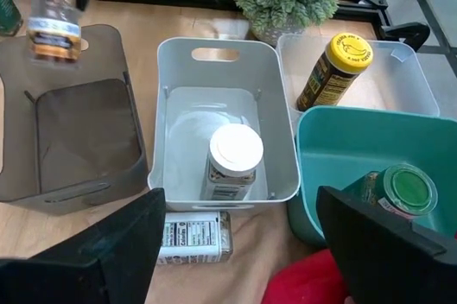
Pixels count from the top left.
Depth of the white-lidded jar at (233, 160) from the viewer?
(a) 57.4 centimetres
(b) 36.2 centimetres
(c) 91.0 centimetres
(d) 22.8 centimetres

d

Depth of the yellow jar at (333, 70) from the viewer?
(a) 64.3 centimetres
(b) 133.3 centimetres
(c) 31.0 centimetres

c

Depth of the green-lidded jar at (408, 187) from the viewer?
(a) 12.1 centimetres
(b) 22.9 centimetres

b

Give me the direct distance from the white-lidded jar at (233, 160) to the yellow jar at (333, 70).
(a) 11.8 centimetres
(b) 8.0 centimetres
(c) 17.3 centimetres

c

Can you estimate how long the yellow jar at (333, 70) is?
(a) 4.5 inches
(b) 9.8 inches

a

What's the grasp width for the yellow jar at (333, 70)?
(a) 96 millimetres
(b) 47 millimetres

b

